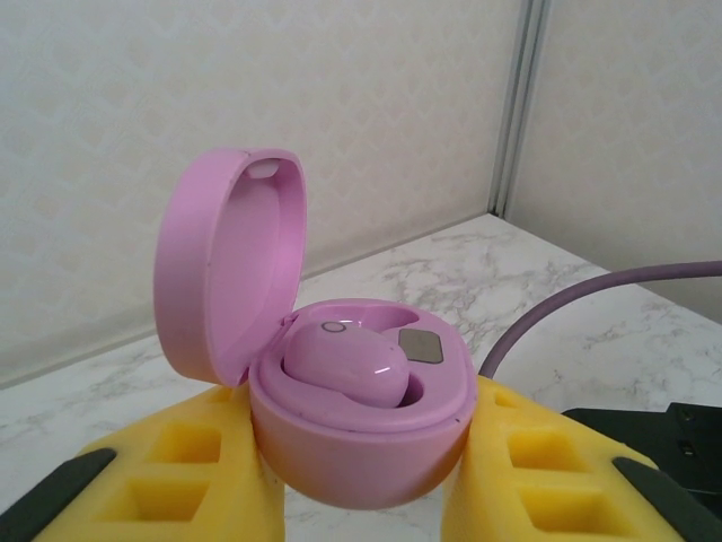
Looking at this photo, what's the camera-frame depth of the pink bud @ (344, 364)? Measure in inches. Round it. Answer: The z-distance from the camera to the pink bud @ (344, 364) is 3 inches.
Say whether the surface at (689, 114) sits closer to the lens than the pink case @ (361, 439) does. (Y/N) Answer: N.
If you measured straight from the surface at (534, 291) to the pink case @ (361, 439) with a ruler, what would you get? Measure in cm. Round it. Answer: The real-world distance between the surface at (534, 291) and the pink case @ (361, 439) is approximately 67 centimetres.
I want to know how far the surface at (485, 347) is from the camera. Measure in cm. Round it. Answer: The surface at (485, 347) sits 57 centimetres from the camera.
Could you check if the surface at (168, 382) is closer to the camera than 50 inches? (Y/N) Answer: Y.
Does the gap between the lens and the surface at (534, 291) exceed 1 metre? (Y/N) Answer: N.
